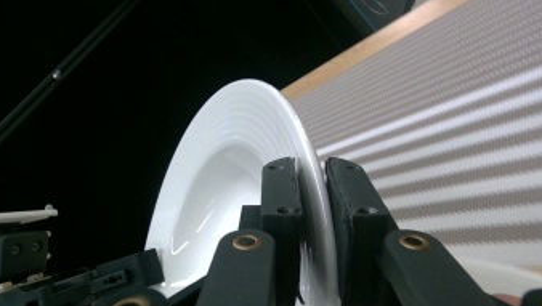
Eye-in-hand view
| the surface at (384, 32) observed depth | 18.6 inches |
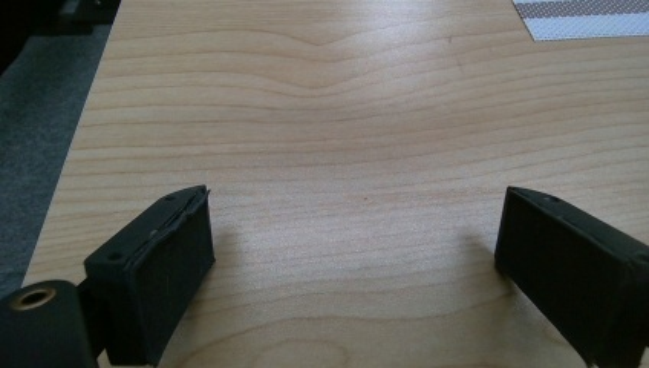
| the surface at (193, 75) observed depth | 5.5 inches |
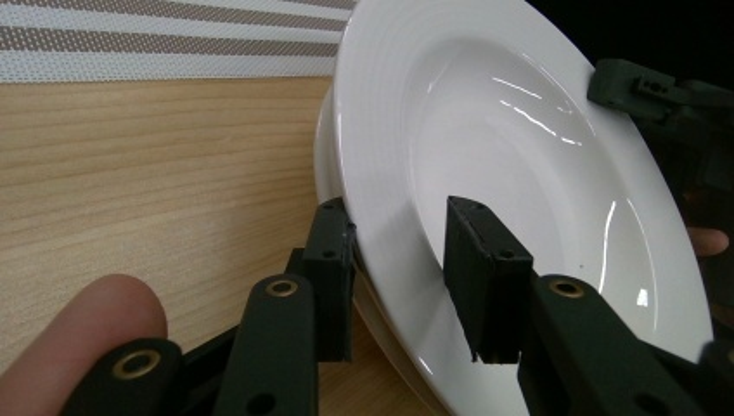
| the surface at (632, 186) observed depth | 7.9 inches |
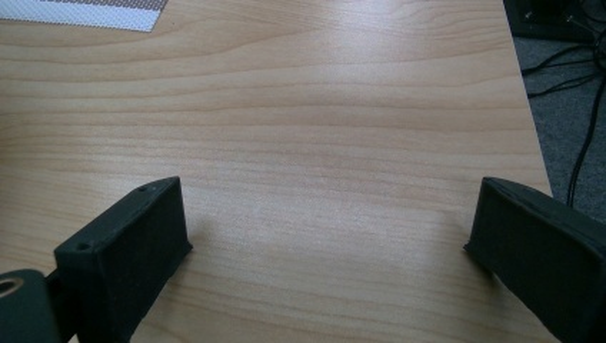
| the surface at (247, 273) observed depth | 3.8 inches |
